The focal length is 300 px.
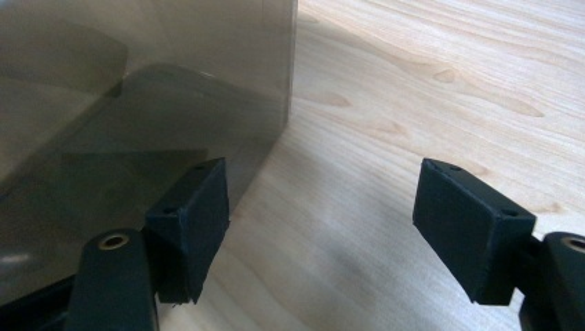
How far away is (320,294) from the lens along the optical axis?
125mm

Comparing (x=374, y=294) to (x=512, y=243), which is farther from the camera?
(x=374, y=294)

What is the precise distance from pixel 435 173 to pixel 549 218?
3.70 inches

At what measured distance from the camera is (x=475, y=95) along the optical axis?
0.605ft

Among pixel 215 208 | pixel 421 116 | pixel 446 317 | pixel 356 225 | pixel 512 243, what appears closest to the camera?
pixel 512 243

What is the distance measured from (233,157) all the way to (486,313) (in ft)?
0.442

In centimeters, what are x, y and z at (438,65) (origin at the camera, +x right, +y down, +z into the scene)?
(9.8, -6.7, 20.1)

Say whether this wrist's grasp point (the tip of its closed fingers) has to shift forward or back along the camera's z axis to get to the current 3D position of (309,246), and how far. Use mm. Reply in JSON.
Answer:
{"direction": "forward", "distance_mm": 25}

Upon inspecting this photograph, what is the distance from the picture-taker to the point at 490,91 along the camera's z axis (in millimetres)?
186

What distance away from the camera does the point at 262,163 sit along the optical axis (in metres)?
0.163

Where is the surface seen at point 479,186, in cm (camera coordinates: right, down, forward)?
(5.0, 0.6, 7.9)

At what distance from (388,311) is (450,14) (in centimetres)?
22.6

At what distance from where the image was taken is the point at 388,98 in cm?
18.6

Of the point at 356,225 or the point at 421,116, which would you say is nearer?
the point at 356,225

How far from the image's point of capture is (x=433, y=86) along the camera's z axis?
19.0 centimetres

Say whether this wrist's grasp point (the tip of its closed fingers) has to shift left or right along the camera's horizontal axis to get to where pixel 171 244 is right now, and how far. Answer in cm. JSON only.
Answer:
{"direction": "left", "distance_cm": 3.6}

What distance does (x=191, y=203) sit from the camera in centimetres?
7.1

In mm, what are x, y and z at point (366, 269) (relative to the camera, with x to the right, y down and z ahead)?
(32, 46, 130)

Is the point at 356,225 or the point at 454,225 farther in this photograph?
the point at 356,225

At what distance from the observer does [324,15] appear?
239mm

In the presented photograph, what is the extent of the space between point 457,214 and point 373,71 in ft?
0.468

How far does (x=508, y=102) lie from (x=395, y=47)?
8.1 cm

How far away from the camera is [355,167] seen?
159mm

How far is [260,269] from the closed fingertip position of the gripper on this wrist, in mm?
50

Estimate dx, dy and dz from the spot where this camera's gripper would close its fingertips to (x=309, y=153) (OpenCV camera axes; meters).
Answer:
(0.001, -0.013, 0.053)

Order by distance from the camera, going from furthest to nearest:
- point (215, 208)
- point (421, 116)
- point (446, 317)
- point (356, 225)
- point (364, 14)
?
point (364, 14)
point (421, 116)
point (356, 225)
point (446, 317)
point (215, 208)

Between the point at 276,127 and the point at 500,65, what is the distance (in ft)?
0.511
